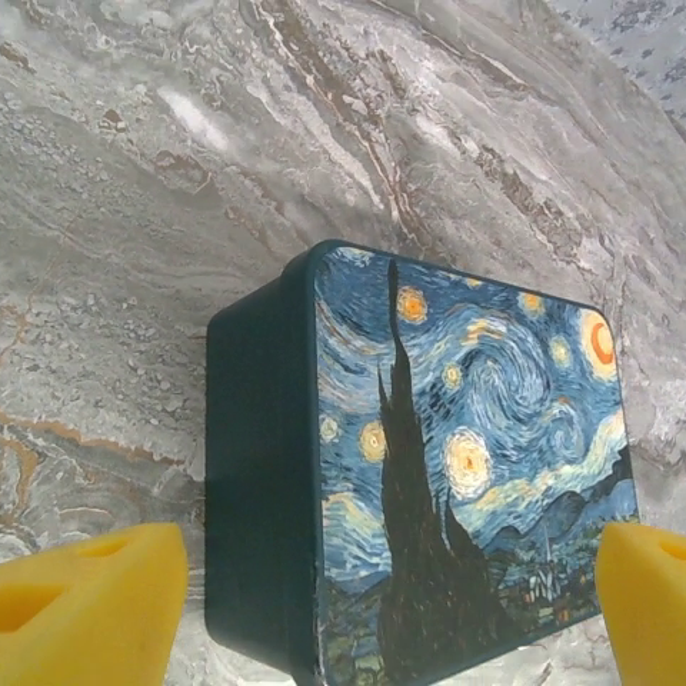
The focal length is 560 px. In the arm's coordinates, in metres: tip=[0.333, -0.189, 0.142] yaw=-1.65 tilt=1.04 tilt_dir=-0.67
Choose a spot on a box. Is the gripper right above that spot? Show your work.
Box: pixel (463, 458)
Where the gripper would land: (122, 543)
Gap right in the image ≈ 0.077 m
Gap up in the image ≈ 0.027 m
Image right, in the arm's axes = (cos(yaw), sin(yaw)) = (cos(-1.65), sin(-1.65)) = (-0.079, -0.997)
Image up, in the arm's axes = (-sin(yaw), cos(yaw)) = (0.997, -0.079)
Move = gap right × image right + gap up × image up = 0.077 × (-0.079, -0.997) + 0.027 × (0.997, -0.079) = (0.021, -0.079) m
Target = tip + move = (0.333, -0.189) + (0.021, -0.079) = (0.354, -0.268) m
Distance to move = √(0.021² + (-0.079)²) = 0.082 m
Lined up (within 0.02 m)? 0.082 ≥ 0.02, so no
